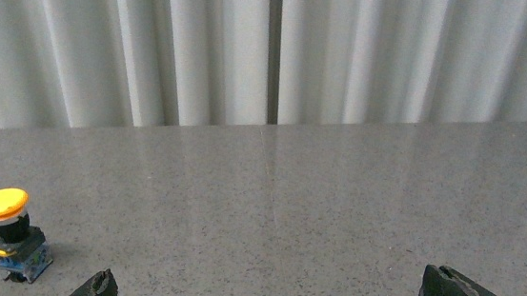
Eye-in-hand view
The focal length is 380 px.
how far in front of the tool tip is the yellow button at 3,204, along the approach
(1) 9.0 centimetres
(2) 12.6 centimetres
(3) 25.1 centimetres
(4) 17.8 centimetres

(4)

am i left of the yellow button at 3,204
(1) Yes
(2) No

(2)

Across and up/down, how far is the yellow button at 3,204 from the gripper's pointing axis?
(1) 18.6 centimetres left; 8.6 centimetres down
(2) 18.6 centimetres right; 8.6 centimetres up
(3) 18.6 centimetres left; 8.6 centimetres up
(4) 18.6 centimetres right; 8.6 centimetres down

(1)

